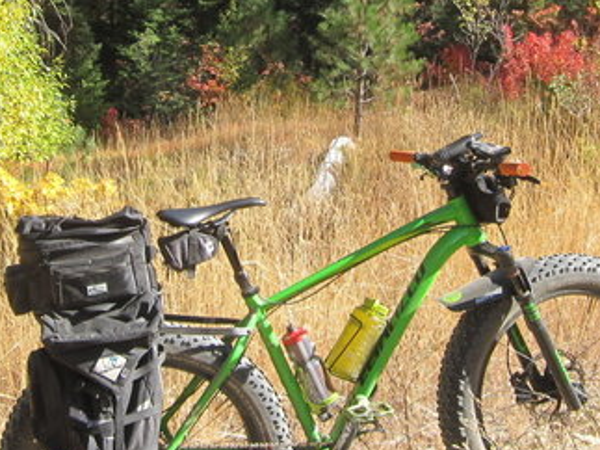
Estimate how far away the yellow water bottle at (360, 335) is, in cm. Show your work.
Endpoints: (378, 301), (336, 378)
True size ~ 22.8 cm
Size in pixels = sqrt((378 - 336)**2 + (378 - 301)**2) = 88 px
Focal length ~ 1040 px
Distance = focal length * true size / size in pixels = 1040 * 22.8 / 88 = 269.5 cm
